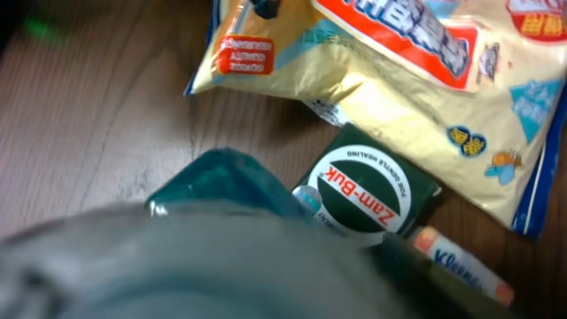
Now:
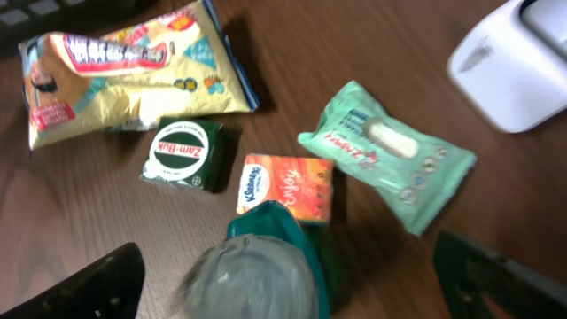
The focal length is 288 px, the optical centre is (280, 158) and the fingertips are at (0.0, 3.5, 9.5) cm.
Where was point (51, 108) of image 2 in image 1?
[251, 45]
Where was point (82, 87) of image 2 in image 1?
[304, 25]
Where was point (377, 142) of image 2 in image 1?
out of view
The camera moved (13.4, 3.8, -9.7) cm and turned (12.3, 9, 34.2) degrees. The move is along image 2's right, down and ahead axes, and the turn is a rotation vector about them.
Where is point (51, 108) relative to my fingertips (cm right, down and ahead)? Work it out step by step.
Same point in image 1: (251, 45)
Lens distortion: small
With the camera's turn undone = (251, 45) rotated by (-12.3, -9, -34.2) degrees = (168, 153)
Disparity in x = 168 - 51 = 117 px
Pixels from centre = 168 - 280 = -112 px
Depth = (focal length * move right - pixels from centre * move ahead) / disparity = (288 * 13.4 - (-112) * (-9.7)) / 117 = (3859.2 - 1086.4) / 117 = 2772.8 / 117 = 23.7 cm
Right of the camera: about -19.1 cm
Down from the camera: about -4.1 cm
From the fingertips = (right, down, depth) - fingertips = (-19.1, -4.1, 23.7) - (0.0, 3.5, 9.5) = (-19.1, -7.6, 14.2) cm
Between the fingers? no
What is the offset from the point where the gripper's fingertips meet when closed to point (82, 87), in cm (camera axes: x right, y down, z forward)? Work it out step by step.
Same point in image 1: (304, 25)
Lens distortion: small
With the camera's turn undone = (304, 25) rotated by (-12.3, -9, -34.2) degrees = (203, 111)
Disparity in x = 203 - 82 = 121 px
Pixels from centre = 203 - 280 = -77 px
Depth = (focal length * move right - pixels from centre * move ahead) / disparity = (288 * 13.4 - (-77) * (-9.7)) / 121 = (3859.2 - 746.9) / 121 = 3112.3 / 121 = 25.7 cm
Right of the camera: about -17.9 cm
Down from the camera: about -6.4 cm
From the fingertips = (right, down, depth) - fingertips = (-17.9, -6.4, 25.7) - (0.0, 3.5, 9.5) = (-17.9, -9.9, 16.2) cm
Between the fingers? no
